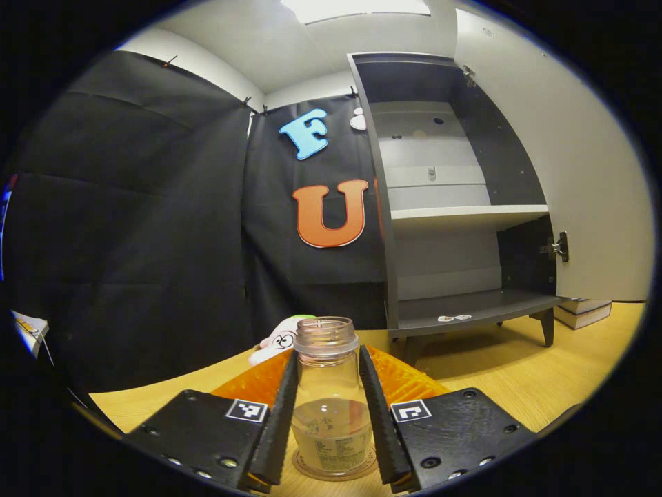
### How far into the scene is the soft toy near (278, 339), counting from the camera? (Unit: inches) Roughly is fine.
I'd say 18 in.

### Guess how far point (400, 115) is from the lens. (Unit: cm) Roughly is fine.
Maybe 66 cm.

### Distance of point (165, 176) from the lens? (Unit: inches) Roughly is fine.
It's 26 in away.

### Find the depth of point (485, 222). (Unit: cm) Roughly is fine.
Point (485, 222) sits about 39 cm away.

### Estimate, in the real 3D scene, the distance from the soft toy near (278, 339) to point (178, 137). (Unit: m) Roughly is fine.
I'd say 0.97 m.

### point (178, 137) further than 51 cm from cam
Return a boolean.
True

